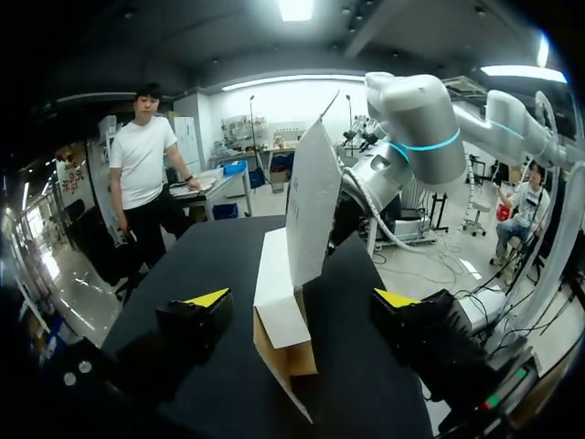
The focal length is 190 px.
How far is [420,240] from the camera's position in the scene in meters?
1.610

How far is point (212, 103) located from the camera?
380.1cm

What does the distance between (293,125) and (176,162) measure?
364.3cm

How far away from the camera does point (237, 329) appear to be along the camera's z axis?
12.88 inches

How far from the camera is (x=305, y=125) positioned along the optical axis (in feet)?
13.596

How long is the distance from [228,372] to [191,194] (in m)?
1.297

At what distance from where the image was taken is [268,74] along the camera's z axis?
3.209 m

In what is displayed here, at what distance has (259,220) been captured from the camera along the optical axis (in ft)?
2.505

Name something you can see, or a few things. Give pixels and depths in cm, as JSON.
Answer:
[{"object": "box", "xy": [285, 315], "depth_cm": 14.8}]

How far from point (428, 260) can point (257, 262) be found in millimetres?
1638

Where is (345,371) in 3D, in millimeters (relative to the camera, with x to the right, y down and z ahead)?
(71, 235, 239)

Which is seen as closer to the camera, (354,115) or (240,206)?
(240,206)

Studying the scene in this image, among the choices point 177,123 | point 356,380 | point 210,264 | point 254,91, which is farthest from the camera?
point 254,91

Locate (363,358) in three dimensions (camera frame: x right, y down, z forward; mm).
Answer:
(105, 223, 255)

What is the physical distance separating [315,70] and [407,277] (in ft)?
14.089

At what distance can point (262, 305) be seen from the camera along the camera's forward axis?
14.9 cm

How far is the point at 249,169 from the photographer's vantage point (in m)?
4.259

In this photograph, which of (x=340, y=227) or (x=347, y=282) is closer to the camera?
(x=340, y=227)
